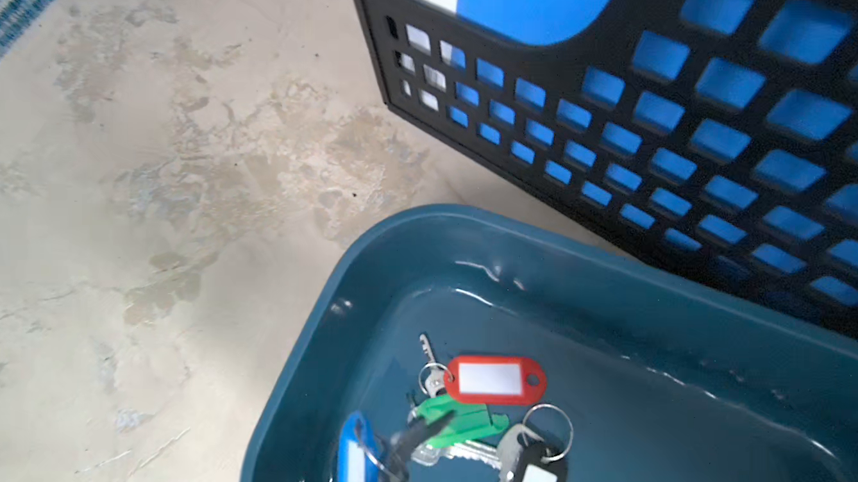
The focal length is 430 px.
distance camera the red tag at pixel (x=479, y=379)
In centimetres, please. About 21.9 centimetres.
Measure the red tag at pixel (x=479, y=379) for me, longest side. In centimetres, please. About 5.0 centimetres.
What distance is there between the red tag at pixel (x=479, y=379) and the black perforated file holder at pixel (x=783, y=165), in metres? About 0.139 metres.
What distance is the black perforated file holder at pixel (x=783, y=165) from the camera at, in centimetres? About 13.9 centimetres.
